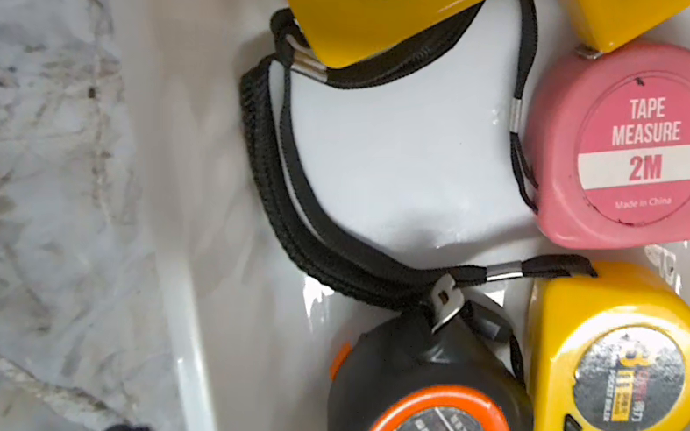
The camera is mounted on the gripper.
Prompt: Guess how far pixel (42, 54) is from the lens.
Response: 0.166 meters from the camera.

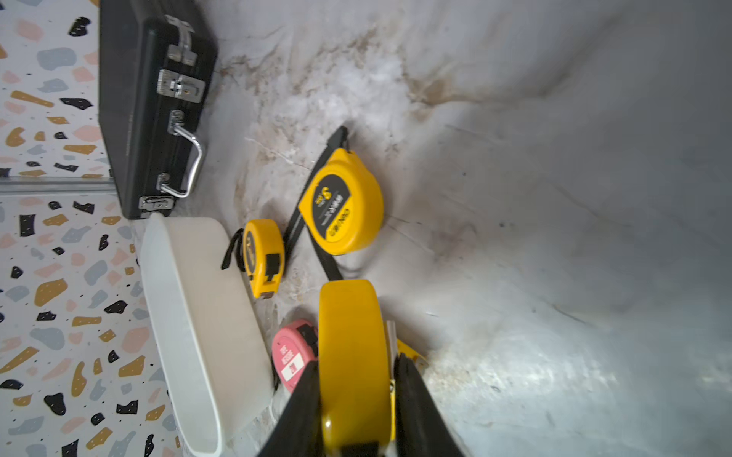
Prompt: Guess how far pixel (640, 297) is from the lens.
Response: 0.098 meters from the camera.

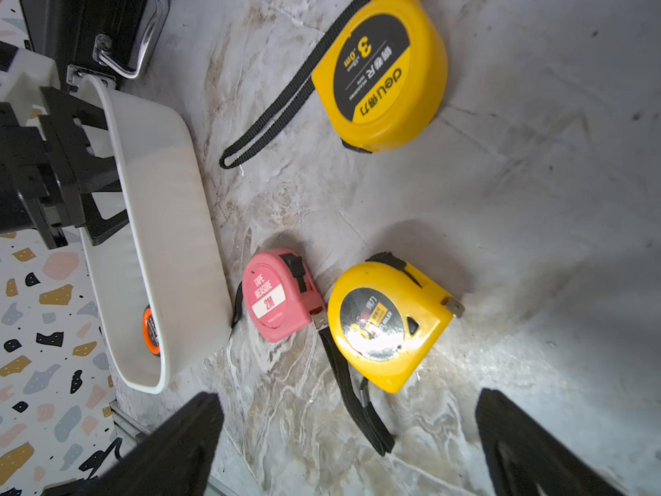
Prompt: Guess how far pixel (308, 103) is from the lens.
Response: 0.174 meters from the camera.

